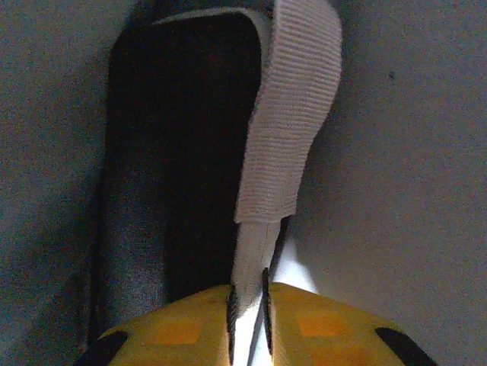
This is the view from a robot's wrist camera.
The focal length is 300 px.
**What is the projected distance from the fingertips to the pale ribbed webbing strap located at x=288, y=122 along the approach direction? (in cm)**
1.4 cm.

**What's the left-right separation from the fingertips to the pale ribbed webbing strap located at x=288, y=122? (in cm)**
Right 1.1 cm.

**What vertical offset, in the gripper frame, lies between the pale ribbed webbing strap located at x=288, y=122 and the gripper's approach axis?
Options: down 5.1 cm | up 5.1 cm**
up 5.1 cm

